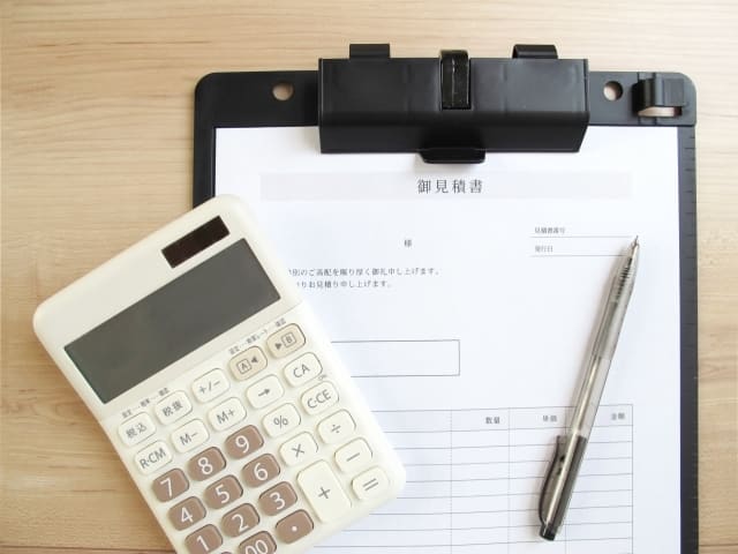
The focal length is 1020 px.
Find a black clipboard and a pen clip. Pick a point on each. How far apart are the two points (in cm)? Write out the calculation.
Black clipboard: pixel (469, 135), depth ~ 46.0 cm
Pen clip: pixel (549, 476), depth ~ 46.0 cm
Difference across the image ~ 15.8 cm
Depth difference = 46.0 - 46.0 = 0.0 cm
Distance = sqrt(difference across the image**2 + depth difference**2) = sqrt(15.8**2 + 0.0**2) = 15.8 cm
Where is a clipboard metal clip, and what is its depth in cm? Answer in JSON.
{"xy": [452, 104], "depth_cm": 45.3}
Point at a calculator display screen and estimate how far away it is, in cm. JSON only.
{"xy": [173, 321], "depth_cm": 43.7}
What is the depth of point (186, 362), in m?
0.437
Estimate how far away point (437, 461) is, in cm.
46.2
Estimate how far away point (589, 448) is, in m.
0.465
